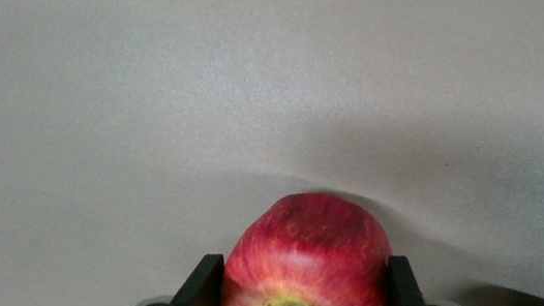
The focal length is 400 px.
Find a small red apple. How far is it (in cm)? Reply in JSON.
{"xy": [304, 287], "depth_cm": 13.1}
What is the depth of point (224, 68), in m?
0.202
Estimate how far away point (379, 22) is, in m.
0.193
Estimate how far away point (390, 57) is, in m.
0.193
